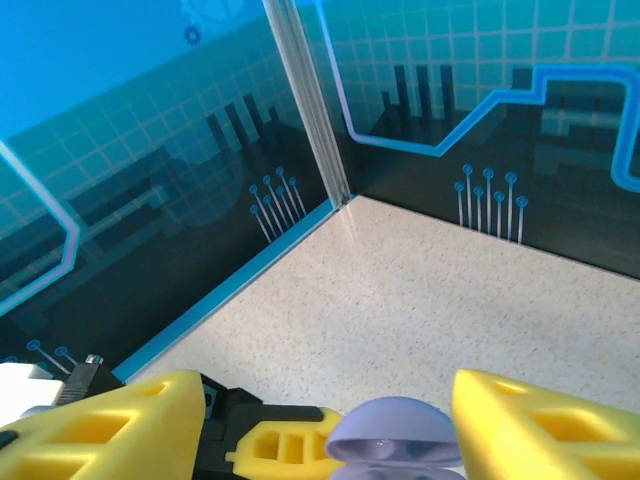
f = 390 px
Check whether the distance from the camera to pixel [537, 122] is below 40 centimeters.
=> no
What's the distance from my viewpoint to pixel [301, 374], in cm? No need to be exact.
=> Around 59 centimeters.
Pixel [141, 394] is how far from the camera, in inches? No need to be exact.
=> Roughly 3 inches.
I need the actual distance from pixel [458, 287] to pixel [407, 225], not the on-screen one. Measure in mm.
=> 194 millimeters
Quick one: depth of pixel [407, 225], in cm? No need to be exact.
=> 78 centimeters.
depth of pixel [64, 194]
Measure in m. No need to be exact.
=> Depth: 0.59 meters.
